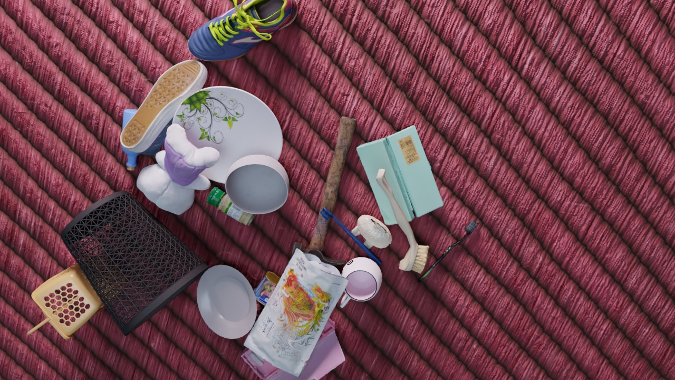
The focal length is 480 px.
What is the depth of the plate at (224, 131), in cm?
102.2
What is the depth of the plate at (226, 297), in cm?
112.0
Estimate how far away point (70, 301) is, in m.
1.03
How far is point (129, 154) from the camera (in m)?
1.03
